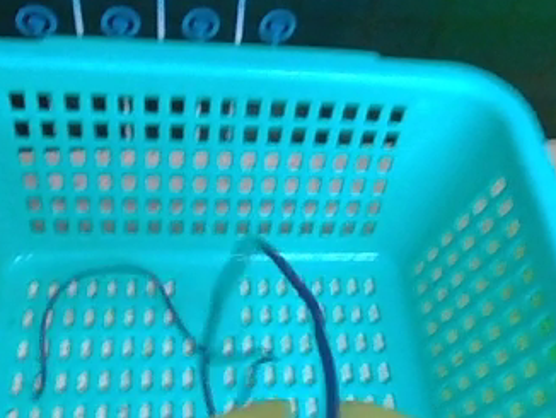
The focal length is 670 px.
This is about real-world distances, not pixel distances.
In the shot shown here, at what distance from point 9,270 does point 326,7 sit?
19.4 cm

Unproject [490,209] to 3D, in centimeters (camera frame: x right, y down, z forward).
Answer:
(8.8, 0.0, 27.2)

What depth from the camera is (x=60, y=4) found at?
0.30m

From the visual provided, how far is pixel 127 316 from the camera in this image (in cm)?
31.3

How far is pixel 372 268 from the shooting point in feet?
1.11

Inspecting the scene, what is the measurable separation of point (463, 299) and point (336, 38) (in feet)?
0.47

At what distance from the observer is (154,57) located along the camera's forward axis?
0.27 m

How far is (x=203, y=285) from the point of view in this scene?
0.32 meters

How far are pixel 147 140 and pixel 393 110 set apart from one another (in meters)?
0.11

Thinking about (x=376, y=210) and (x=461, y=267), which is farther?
(x=376, y=210)

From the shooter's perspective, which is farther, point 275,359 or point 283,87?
point 275,359

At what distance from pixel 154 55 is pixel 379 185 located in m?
0.12

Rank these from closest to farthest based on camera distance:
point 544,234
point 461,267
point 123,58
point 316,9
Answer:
point 544,234 < point 123,58 < point 461,267 < point 316,9

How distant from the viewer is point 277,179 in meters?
0.31

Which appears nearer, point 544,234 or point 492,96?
point 544,234

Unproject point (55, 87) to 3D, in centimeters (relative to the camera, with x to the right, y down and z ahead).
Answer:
(-8.9, -4.9, 26.7)

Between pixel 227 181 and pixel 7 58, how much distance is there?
0.11 meters

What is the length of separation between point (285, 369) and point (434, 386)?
6.7 cm

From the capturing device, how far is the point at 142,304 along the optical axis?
12.39 inches

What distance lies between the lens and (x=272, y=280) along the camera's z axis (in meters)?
0.33

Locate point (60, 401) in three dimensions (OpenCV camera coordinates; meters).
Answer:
(-0.091, 0.081, 0.284)

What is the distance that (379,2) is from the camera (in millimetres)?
318

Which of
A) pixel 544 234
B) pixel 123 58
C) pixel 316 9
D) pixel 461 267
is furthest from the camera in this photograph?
pixel 316 9
